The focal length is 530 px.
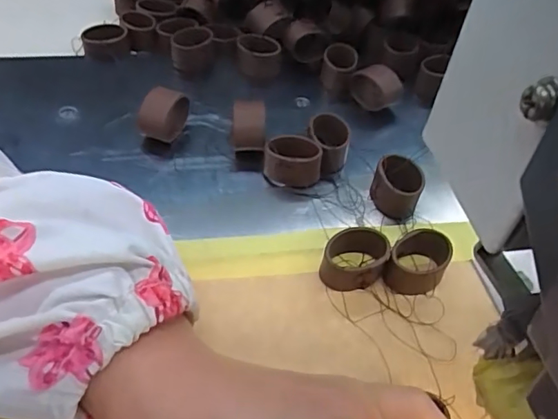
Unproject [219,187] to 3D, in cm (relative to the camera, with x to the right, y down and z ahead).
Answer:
(-3.3, -1.3, 29.7)

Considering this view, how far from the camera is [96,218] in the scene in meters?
0.187

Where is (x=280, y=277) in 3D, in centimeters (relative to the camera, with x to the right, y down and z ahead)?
(0.1, 3.2, 24.8)

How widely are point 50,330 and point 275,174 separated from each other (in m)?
0.154

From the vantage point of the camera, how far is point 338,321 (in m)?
0.235

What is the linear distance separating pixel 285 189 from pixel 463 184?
0.128 m

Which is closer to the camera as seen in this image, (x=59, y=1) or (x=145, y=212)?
(x=145, y=212)

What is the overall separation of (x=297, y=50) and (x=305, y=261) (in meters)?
0.178

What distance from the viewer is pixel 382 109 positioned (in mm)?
343

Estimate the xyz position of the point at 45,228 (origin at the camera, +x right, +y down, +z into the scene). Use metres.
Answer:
(-0.077, 0.006, 0.174)

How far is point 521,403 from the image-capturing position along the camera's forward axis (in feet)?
0.436

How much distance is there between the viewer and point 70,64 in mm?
362

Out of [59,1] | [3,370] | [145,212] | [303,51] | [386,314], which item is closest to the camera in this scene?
[3,370]

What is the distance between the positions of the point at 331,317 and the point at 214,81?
0.679 feet

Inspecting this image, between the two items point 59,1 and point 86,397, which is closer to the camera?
point 86,397

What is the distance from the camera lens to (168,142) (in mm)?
301

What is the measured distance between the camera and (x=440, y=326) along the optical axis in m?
0.238

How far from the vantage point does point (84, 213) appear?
7.36 inches

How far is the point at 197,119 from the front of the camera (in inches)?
12.79

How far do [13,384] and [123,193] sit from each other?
0.251 ft

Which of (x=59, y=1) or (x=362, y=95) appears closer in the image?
(x=362, y=95)

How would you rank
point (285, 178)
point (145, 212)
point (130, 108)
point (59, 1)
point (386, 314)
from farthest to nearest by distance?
point (59, 1)
point (130, 108)
point (285, 178)
point (386, 314)
point (145, 212)

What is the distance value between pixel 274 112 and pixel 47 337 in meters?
0.218
